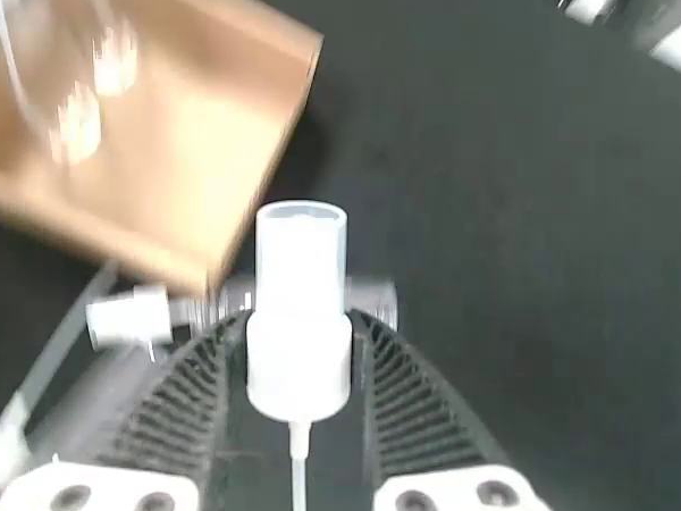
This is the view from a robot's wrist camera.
0.67 meters — is the spot at pixel <410, 106> closer than that to the camera? Yes or no?
Yes
Looking from the camera, how much further away is the spot at pixel <413, 60> than the spot at pixel <48, 338> in meters? No need to be exact. Tell me briefly.
Around 0.09 meters, I think.
Give me the range from the camera to the spot at pixel <657, 383>. Give it in meters. No need to be exact. Tell me briefly.
0.34 meters.
